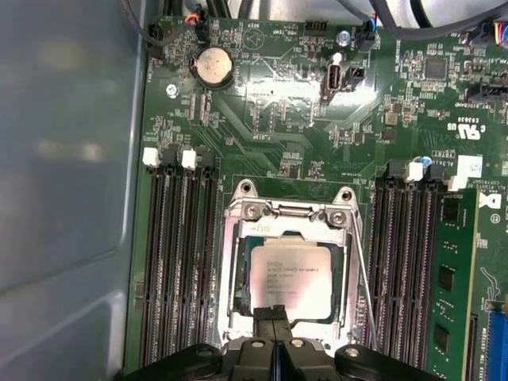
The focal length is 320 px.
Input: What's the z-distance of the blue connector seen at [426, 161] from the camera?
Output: 6.5 inches
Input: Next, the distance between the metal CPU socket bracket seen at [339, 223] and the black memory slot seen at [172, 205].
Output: 3.6 inches
